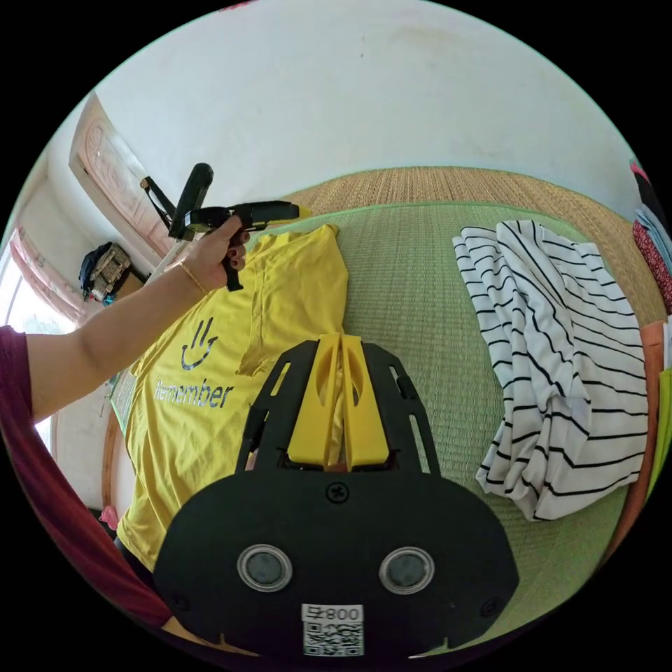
**Camera-to-point at x=485, y=442 range? (in centimeters) Just the number.**
13.0

**Depth to the point at x=491, y=323, please. (in centimeters) Just the number.**
16.8

**Depth comparison between the point at x=495, y=218 and the point at x=423, y=206: which is farther?**
point at x=423, y=206

**How far away does the point at x=412, y=358 sit from the point where this was shot? (in centimeters) Just the number.**
19.5

**Looking at this photo, what's the depth of the point at x=302, y=400? (in centimeters) Just the number.**
7.8

**Is the point at x=449, y=264 more distant from the camera than 9.4 centimetres? True or false?**
true

**What's the distance between the point at x=412, y=358 and the point at x=491, y=323? (in centimeters) Just the number.**
9.6

